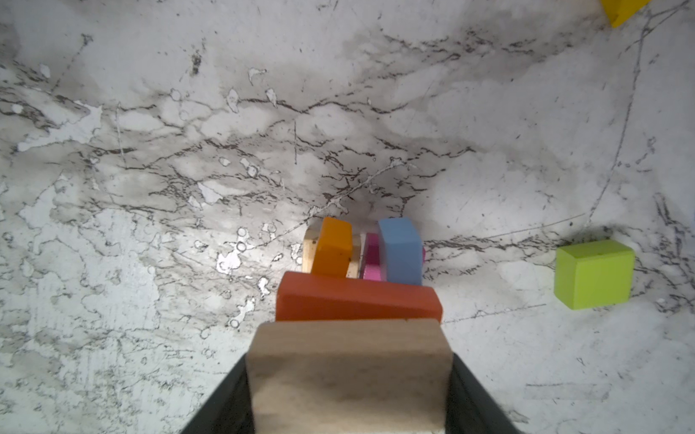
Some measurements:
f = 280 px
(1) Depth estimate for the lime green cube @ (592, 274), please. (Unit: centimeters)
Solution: 14.7
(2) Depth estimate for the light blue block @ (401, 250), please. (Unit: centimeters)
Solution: 11.2
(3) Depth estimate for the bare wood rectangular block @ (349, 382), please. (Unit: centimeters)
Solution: 8.5
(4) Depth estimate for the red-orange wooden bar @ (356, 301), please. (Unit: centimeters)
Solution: 10.1
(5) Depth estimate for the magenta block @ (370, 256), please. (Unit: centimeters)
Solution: 14.4
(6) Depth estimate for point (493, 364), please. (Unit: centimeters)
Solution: 18.2
